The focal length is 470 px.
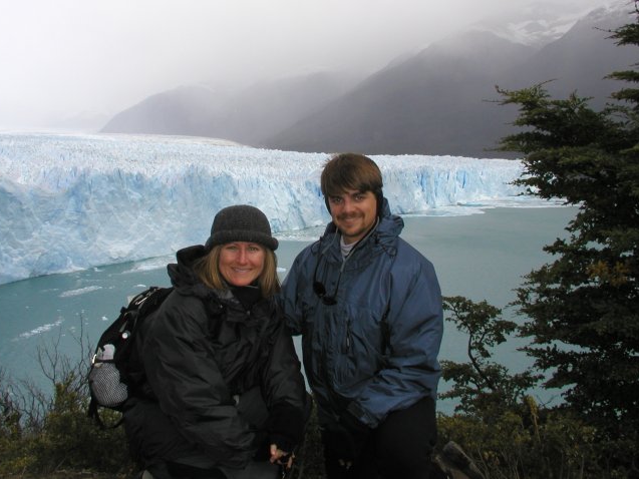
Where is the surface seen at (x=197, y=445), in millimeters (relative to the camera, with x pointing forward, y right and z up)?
(1410, -364, -613)

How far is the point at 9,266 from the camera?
909cm

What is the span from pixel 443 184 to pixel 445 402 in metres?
13.8

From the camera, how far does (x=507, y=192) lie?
20.4m

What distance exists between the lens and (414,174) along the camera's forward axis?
53.9 ft

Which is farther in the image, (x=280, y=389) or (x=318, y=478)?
(x=318, y=478)

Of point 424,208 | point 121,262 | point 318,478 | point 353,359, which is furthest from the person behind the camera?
point 424,208

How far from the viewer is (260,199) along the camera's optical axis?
12.6 m

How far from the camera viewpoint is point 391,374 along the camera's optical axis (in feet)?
4.47

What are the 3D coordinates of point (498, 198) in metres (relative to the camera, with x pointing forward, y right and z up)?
(21.13, 7.94, 1.81)

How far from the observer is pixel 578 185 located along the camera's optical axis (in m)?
2.62

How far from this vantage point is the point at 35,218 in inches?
375

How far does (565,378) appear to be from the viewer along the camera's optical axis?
262cm

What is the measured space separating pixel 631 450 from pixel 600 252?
97 centimetres

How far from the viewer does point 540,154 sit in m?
2.60

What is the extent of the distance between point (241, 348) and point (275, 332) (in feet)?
0.42

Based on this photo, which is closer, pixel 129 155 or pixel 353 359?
pixel 353 359

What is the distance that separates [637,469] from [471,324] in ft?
5.13

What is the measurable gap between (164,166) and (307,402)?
11.2 m

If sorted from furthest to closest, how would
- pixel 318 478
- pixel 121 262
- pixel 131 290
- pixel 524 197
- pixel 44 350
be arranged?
pixel 524 197, pixel 121 262, pixel 131 290, pixel 44 350, pixel 318 478

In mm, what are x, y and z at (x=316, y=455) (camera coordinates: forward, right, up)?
(1922, -12, -875)

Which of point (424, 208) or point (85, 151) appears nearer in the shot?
point (85, 151)

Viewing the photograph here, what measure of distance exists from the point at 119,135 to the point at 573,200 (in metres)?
37.1
